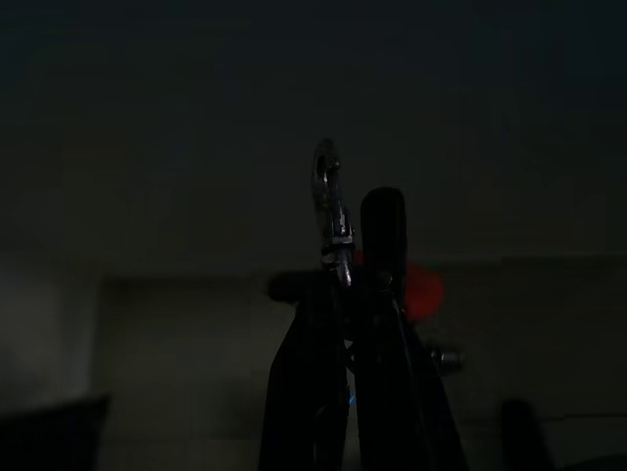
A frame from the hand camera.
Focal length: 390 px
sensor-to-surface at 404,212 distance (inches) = 4.7
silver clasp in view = YES
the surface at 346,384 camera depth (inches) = 2.9
